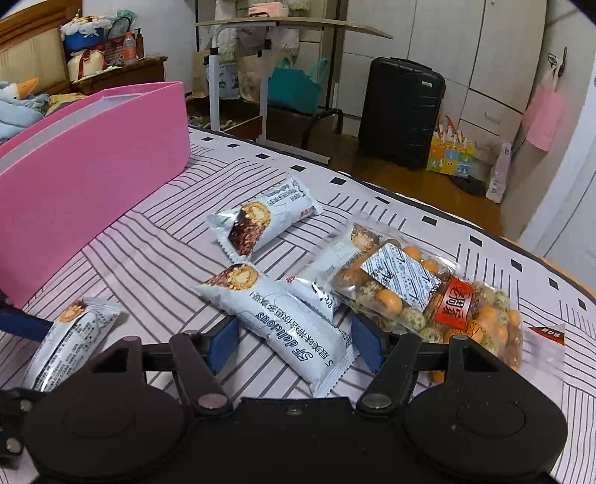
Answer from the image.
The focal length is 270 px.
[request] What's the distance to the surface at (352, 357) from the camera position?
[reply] 152 mm
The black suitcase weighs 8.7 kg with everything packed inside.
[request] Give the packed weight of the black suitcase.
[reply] 8.7 kg
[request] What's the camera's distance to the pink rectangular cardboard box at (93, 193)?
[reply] 203 mm
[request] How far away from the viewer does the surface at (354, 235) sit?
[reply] 205 mm
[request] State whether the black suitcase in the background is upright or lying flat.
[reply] The suitcase is standing upright.
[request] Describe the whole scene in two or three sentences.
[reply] Several white snack packets and a clear bag of round, mixed-colour snacks lie on a white surface patterned with black lines, next to a pink box. Black gripper parts show along the bottom edge. Behind the surface is a room with a wooden floor, pale cabinets, a black suitcase and assorted bags.
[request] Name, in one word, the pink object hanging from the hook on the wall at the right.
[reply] Bag
